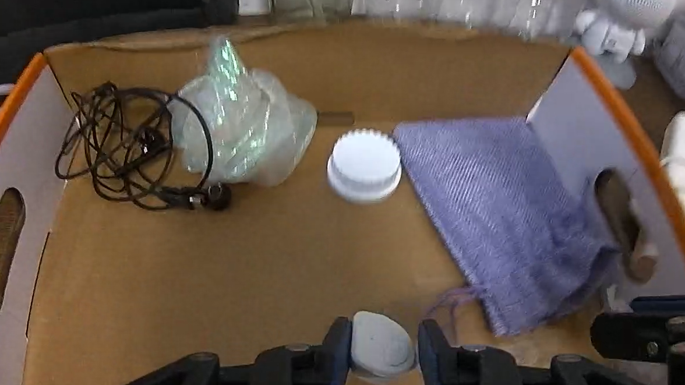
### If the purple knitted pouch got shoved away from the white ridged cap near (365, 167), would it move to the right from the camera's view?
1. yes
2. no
1

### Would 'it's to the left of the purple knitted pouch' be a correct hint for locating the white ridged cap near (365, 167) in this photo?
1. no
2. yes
2

